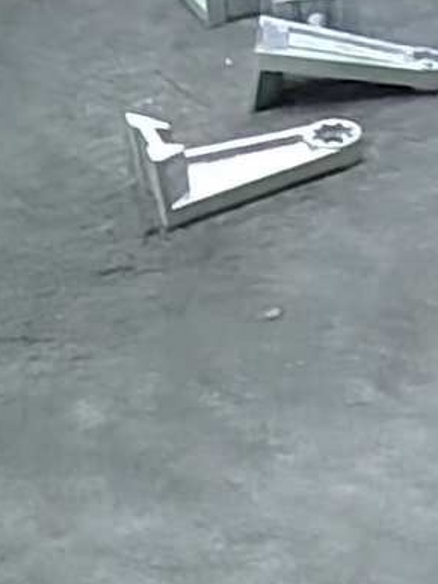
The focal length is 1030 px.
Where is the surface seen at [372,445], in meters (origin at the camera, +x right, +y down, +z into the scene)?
(0.045, 0.045, 0.301)

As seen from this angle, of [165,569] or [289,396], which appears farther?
[289,396]

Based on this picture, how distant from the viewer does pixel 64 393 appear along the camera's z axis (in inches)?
13.25

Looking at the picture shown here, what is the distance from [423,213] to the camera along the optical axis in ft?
1.312

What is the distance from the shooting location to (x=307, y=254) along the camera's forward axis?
1.266 feet

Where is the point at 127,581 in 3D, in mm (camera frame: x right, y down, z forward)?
(-23, 75, 271)

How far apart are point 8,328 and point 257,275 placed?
90mm

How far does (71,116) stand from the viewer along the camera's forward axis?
0.501 metres

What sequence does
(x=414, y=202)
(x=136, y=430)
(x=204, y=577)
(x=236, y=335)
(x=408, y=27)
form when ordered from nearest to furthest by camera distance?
1. (x=204, y=577)
2. (x=136, y=430)
3. (x=236, y=335)
4. (x=414, y=202)
5. (x=408, y=27)

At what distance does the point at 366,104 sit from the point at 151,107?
0.104m

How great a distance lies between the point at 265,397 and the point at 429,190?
0.137 m

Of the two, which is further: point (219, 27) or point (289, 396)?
point (219, 27)

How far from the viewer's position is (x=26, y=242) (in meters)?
0.413

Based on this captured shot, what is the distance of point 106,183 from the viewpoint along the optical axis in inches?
17.55

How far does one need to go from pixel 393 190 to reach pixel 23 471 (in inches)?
7.51

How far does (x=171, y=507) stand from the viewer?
0.954ft

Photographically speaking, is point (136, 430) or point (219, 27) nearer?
point (136, 430)

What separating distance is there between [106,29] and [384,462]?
0.363 metres

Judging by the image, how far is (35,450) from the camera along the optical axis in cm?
31.5

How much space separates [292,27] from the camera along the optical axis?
1.634ft

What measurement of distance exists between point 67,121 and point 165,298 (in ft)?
0.520

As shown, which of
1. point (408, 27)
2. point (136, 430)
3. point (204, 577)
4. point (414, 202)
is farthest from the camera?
point (408, 27)

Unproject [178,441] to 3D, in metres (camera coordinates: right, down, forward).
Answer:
(-0.012, 0.045, 0.311)
